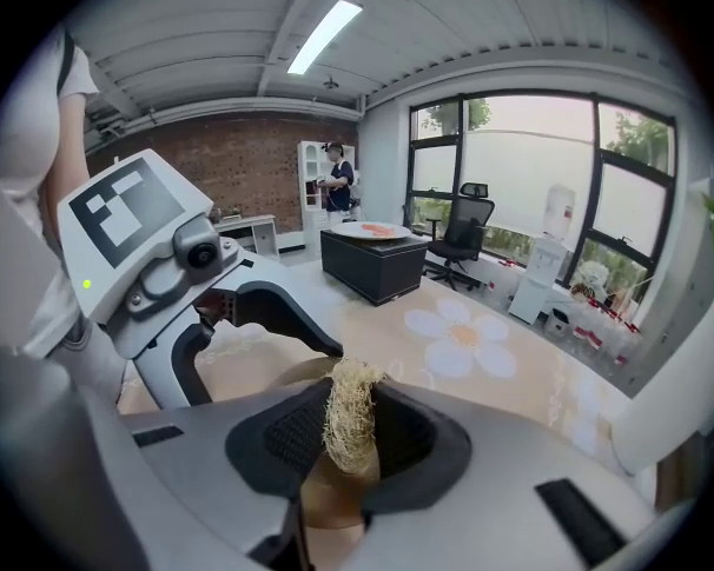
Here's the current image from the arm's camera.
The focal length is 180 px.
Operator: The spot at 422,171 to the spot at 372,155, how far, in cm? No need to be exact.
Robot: 100
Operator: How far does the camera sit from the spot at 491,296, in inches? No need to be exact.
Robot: 69
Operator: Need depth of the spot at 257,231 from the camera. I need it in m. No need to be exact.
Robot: 2.52
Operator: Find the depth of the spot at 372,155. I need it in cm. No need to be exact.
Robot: 290
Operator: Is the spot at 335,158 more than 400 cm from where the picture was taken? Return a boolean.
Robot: false
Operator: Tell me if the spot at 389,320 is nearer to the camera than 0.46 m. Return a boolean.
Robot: true
